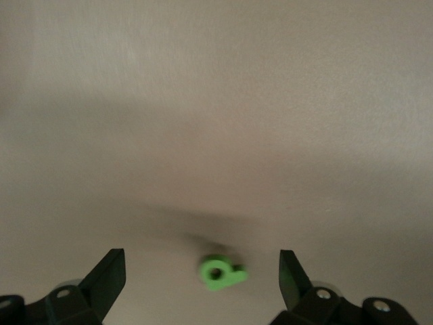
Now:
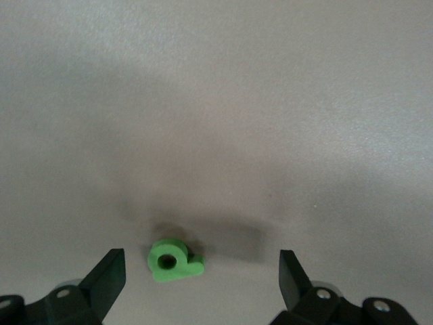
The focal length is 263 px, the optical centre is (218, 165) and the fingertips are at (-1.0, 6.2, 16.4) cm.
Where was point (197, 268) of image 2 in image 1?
[241, 276]
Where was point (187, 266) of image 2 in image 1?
[232, 275]
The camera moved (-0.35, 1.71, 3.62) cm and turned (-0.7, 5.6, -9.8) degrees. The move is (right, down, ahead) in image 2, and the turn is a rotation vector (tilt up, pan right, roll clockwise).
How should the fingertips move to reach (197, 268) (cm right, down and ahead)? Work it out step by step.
In image 1: (241, 276)
Lens distortion: small
Without the rotation = (241, 276) rotated by (0.7, -5.6, 9.8) degrees = (196, 272)
Shift in y = 272 - 268 = 4 px, too small to triangulate
Depth ≈ 15.7 cm
Right of the camera = (x - centre x) · depth / focal length = (197 - 218) · 15.7 / 263 = -1.3 cm
Down from the camera = (y - centre y) · depth / focal length = (268 - 165) · 15.7 / 263 = 6.1 cm
From the fingertips = (right, down, depth) - fingertips = (-1.3, 6.1, 15.7) - (-1.0, 6.2, 16.4) = (-0.3, -0.1, -0.7) cm
Between the fingers? yes
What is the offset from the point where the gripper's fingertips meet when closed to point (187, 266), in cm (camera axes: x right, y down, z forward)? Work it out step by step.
In image 1: (232, 275)
Lens distortion: small
Without the rotation = (232, 275) rotated by (0.7, -5.6, 9.8) degrees = (188, 270)
Shift in y = 270 - 266 = 4 px, too small to triangulate
Depth ≈ 15.7 cm
Right of the camera = (x - centre x) · depth / focal length = (187 - 218) · 15.7 / 263 = -1.9 cm
Down from the camera = (y - centre y) · depth / focal length = (266 - 165) · 15.7 / 263 = 6.0 cm
From the fingertips = (right, down, depth) - fingertips = (-1.9, 6.0, 15.7) - (-1.0, 6.2, 16.4) = (-0.9, -0.2, -0.7) cm
Between the fingers? yes
